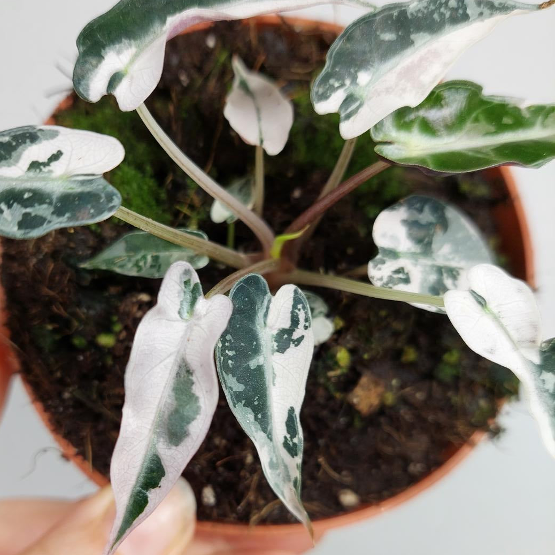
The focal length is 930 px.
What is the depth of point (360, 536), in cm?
27.8
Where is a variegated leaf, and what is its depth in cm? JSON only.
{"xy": [165, 398], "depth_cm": 14.6}
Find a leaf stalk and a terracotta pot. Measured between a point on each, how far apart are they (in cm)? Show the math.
Leaf stalk: pixel (360, 288), depth ~ 17.3 cm
Terracotta pot: pixel (453, 456), depth ~ 20.4 cm
Gap across the image ~ 4.3 cm
Depth gap = 20.4 - 17.3 = 3.1 cm
Straight-line distance = sqrt(gap across the image**2 + depth gap**2) = sqrt(4.3**2 + 3.1**2) = 5.3 cm
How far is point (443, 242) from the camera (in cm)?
18.0
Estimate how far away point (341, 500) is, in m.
0.208
